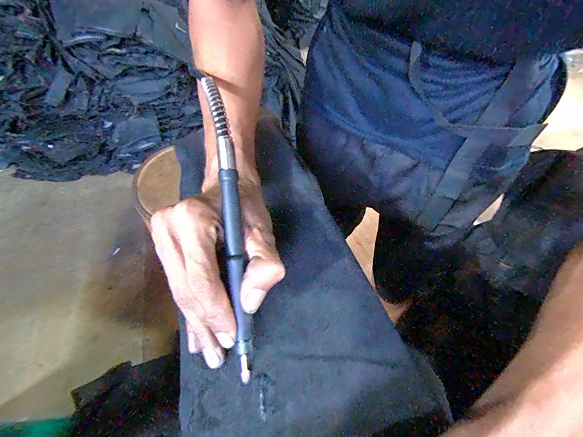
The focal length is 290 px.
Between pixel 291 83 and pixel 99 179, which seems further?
pixel 99 179

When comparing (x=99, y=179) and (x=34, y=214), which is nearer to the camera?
(x=34, y=214)

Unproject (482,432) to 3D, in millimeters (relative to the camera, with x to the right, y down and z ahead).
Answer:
(97, 109, 148)

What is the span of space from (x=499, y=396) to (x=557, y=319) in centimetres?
5.6

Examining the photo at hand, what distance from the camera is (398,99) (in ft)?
1.255

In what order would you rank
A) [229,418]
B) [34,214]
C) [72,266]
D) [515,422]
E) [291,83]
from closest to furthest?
[515,422]
[229,418]
[291,83]
[72,266]
[34,214]

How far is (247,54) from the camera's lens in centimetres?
32.1

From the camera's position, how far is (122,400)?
91.9 cm

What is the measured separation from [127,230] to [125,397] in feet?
2.169

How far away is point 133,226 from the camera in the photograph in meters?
1.300

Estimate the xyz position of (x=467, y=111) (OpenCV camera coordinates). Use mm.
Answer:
(213, -130, 354)

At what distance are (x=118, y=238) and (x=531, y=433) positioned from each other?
1.426 meters

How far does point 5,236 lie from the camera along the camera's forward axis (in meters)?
1.220

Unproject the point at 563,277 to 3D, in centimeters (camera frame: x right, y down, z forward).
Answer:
(17.1, 3.7, 18.3)

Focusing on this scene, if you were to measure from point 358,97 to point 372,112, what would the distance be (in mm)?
30

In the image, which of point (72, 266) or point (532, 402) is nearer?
point (532, 402)

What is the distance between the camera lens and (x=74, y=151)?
1.397m

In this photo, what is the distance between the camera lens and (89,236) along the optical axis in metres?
1.270

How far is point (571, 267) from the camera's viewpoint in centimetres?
18.3

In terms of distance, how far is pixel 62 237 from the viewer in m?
1.267

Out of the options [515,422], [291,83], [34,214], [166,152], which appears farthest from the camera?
[34,214]

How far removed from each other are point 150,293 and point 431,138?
110.7cm

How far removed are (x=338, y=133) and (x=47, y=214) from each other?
1466mm
